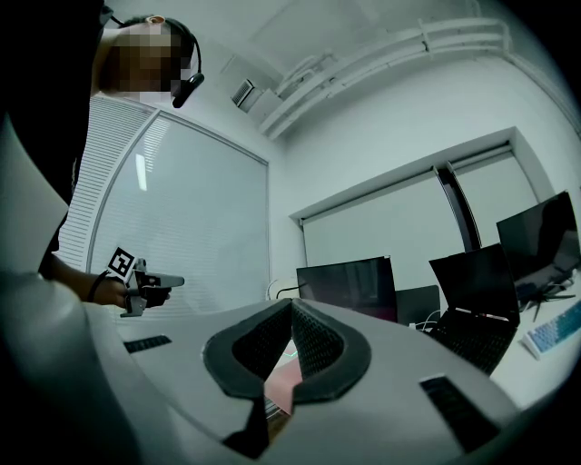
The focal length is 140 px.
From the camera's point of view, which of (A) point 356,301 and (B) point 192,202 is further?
(B) point 192,202

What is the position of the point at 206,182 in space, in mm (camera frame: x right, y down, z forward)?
(-633, -367, 880)

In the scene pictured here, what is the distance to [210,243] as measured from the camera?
0.809 m

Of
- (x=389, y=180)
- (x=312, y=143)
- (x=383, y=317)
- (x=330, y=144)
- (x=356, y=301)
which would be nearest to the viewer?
(x=383, y=317)

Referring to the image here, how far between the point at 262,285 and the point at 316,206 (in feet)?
2.747

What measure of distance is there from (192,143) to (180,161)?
0.706 feet

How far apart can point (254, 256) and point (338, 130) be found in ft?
4.775

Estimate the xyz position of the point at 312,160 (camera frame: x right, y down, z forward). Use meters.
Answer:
(0.211, -0.761, 1.352)

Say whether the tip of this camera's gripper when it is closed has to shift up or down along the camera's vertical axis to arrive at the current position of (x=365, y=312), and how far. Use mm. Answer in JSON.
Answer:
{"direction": "down", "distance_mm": 376}

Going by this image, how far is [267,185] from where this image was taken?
4.369 feet

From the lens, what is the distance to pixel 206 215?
2.743 ft

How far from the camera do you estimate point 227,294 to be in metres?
0.800

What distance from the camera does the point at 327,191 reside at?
1151 millimetres

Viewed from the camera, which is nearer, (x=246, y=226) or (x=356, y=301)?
(x=356, y=301)

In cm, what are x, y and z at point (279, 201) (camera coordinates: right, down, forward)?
(-14.0, -31.6, 138.1)

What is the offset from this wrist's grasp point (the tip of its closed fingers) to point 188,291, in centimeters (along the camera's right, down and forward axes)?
(-58.7, 28.3, 53.0)

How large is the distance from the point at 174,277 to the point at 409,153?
1364 mm

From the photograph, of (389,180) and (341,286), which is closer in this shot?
(341,286)

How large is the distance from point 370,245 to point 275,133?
5.347ft

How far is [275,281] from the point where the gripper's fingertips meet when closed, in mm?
899

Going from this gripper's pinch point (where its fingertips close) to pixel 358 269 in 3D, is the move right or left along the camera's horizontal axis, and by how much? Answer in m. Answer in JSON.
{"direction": "right", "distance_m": 0.357}

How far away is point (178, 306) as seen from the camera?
56.9cm

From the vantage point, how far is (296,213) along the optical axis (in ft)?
4.582

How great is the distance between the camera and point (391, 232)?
0.871 metres

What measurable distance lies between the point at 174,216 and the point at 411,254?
5.055ft

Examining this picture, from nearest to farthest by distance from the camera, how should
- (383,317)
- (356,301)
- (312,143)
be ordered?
(383,317) < (356,301) < (312,143)

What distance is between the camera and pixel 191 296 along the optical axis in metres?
0.638
